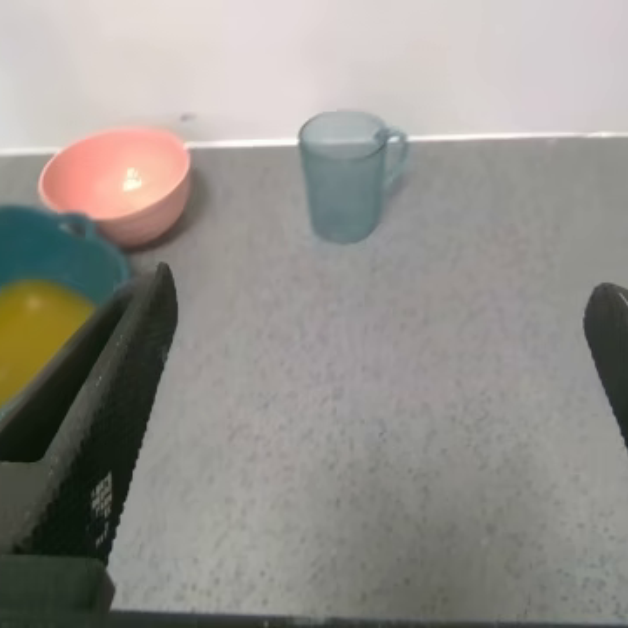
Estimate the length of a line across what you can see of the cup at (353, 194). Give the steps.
Physical size ≈ 12.8 cm
Edge pixels: (353, 112), (353, 241)
Size in the image = 241 − 112 = 129 px
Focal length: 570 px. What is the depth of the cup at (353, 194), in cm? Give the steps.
Depth = focal length × physical size / size in the image = 570 × 12.8 / 129 = 56.6 cm
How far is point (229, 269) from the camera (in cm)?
57.7
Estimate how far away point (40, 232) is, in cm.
52.2
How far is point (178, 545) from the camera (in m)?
0.40
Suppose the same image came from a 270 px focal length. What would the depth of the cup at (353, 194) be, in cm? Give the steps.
Depth = focal length × physical size / size in the image = 270 × 12.8 / 129 = 26.8 cm
